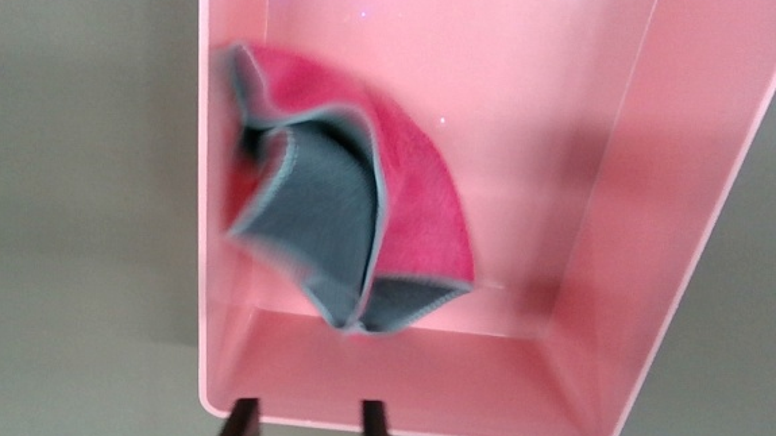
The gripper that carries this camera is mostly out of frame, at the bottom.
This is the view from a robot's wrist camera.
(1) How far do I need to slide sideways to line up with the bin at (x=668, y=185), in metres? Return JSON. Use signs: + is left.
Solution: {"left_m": -0.173}
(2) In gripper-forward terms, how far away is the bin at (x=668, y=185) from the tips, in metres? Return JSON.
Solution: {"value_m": 0.104}
